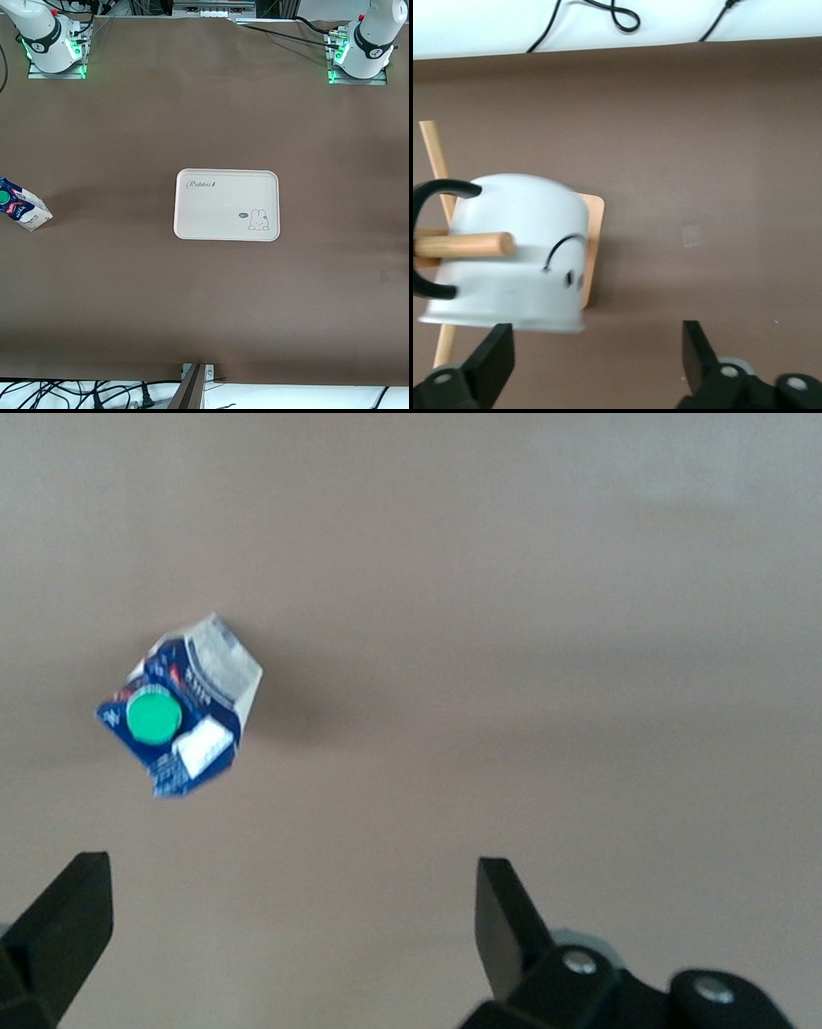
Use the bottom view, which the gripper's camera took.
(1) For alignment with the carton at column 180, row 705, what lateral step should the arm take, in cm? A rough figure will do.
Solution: left 9
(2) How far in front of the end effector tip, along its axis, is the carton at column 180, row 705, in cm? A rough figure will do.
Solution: 23
